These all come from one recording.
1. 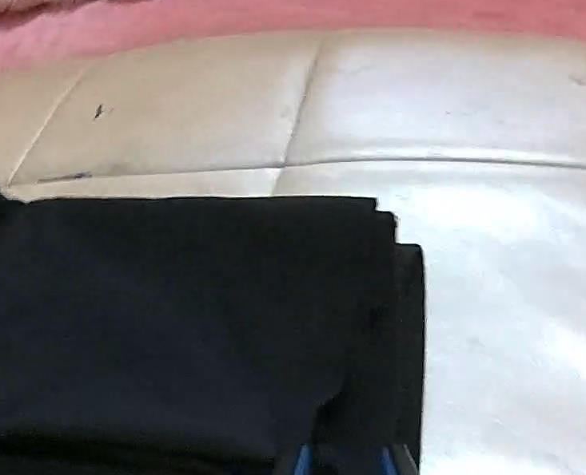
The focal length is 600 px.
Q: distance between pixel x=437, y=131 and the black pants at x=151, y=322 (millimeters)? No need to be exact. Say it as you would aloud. one hundred ninety-four millimetres
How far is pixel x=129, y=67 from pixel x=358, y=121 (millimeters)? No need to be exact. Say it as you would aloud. two hundred one millimetres
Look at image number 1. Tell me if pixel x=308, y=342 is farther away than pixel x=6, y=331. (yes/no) no
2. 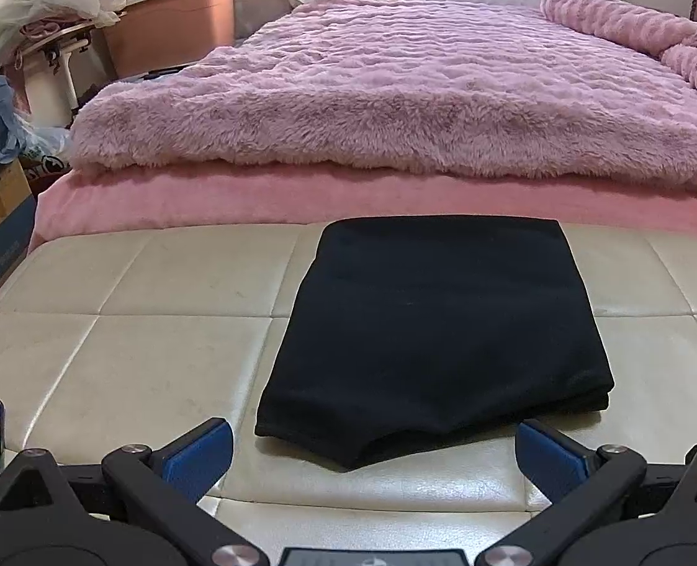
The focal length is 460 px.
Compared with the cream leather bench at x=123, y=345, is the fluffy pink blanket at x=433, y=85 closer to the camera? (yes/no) no
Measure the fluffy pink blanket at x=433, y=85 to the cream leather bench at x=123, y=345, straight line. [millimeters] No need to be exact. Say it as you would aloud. four hundred seventy-four millimetres
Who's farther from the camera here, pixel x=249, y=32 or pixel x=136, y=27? pixel x=249, y=32
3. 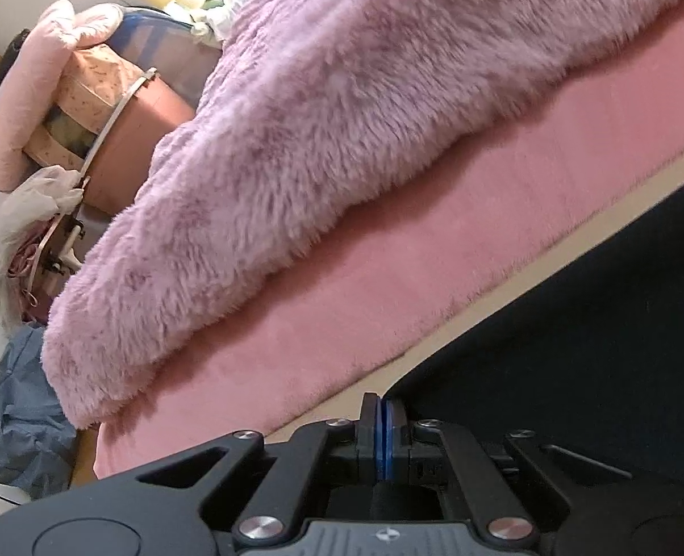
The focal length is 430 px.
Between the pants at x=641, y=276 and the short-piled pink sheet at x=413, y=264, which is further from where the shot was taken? the short-piled pink sheet
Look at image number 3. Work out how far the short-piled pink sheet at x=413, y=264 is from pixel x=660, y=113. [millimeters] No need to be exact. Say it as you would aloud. one hundred fifty-three millimetres
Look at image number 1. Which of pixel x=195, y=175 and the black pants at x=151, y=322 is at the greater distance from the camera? pixel x=195, y=175
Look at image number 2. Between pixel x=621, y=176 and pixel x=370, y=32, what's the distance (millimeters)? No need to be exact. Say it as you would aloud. nine hundred fifty-eight millimetres
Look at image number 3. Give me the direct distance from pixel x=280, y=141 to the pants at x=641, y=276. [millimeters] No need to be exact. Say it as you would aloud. one hundred eighty-four millimetres
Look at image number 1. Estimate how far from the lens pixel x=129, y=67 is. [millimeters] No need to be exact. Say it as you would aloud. four hundred thirty millimetres
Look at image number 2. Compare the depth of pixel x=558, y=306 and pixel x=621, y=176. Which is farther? pixel x=621, y=176
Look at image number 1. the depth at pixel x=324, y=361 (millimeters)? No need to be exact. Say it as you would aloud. one hundred seventy-seven millimetres
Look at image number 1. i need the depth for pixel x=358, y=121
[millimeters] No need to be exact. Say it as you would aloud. three hundred thirty-one millimetres
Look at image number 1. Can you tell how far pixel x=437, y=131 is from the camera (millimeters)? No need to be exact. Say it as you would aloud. three hundred sixteen millimetres
